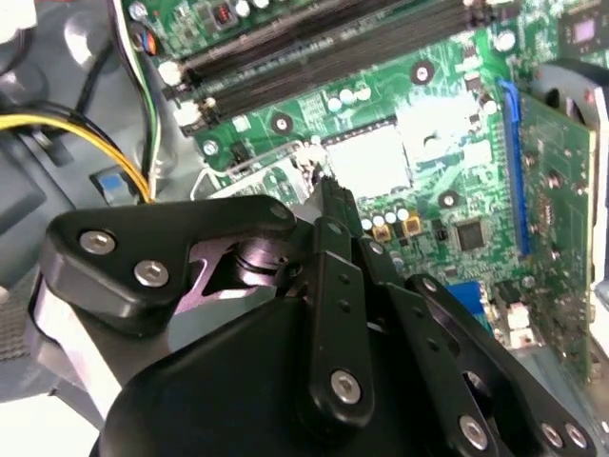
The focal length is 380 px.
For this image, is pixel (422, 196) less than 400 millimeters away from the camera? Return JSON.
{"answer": true}
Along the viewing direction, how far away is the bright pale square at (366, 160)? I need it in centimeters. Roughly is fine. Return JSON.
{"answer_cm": 21}
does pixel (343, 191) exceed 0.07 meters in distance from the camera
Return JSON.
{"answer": true}
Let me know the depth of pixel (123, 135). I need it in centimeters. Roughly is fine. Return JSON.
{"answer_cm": 22}
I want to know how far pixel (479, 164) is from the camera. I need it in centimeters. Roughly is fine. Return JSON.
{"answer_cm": 21}
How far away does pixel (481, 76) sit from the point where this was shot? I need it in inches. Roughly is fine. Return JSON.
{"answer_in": 7}
